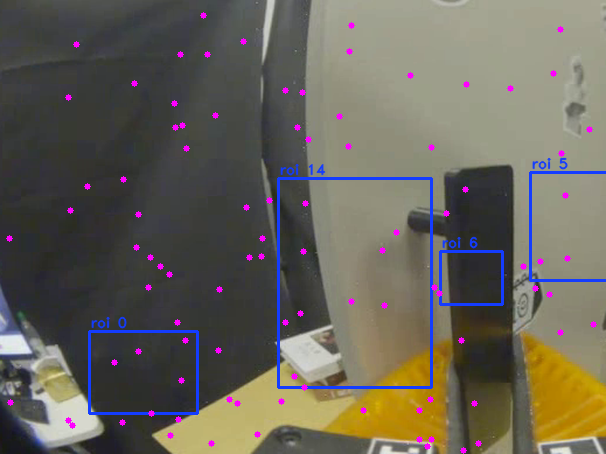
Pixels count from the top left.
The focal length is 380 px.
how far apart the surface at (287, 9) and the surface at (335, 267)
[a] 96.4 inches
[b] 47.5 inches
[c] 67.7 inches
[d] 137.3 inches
[b]
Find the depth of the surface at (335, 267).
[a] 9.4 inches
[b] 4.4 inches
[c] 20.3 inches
[b]
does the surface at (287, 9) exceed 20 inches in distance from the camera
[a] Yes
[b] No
[a]
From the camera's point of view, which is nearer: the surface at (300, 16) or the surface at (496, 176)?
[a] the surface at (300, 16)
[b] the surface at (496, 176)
[b]
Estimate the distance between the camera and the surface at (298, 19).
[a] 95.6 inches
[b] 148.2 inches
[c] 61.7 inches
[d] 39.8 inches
[d]
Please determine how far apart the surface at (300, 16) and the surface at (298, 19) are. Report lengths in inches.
0.4 inches
